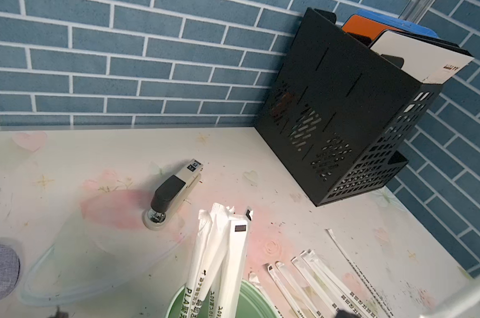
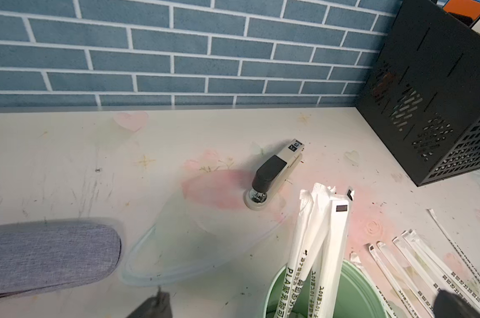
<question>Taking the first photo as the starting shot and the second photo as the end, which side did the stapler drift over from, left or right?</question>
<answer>Left.</answer>
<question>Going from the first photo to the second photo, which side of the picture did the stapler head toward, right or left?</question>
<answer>Right.</answer>
